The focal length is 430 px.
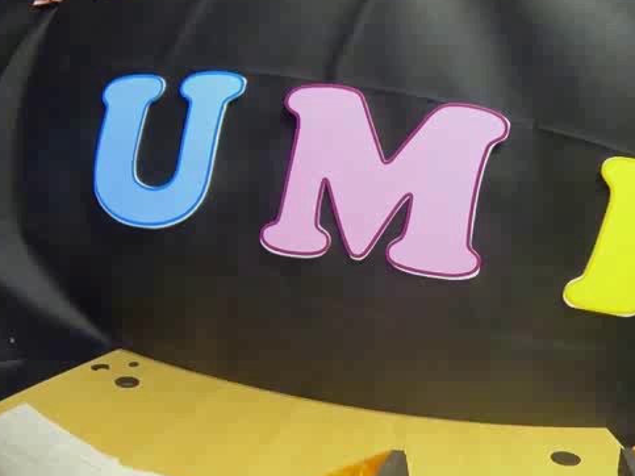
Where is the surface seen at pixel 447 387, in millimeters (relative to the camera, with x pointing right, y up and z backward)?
(202, -282, -633)

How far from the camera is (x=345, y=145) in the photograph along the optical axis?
0.592 metres

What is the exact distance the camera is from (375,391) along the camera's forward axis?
0.660m

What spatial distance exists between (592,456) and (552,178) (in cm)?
54.5

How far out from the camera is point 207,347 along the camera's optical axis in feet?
2.323

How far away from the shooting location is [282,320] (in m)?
0.667

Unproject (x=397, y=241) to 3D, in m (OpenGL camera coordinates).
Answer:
(0.115, -0.006, -0.597)

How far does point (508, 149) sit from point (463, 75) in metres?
0.144

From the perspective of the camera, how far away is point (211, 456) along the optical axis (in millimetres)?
500

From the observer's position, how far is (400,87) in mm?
569

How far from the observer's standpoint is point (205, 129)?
0.647 meters

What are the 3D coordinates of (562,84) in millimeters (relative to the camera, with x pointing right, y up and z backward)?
(341, 280, -524)

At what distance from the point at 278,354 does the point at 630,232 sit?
2.046 feet

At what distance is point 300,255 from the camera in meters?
0.633

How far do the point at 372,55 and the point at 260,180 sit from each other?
26.0 centimetres

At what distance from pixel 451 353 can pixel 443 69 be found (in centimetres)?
49.8

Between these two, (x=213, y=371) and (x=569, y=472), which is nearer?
(x=569, y=472)

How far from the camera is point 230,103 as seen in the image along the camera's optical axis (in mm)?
635

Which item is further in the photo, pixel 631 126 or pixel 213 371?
pixel 213 371

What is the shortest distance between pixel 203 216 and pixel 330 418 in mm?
416
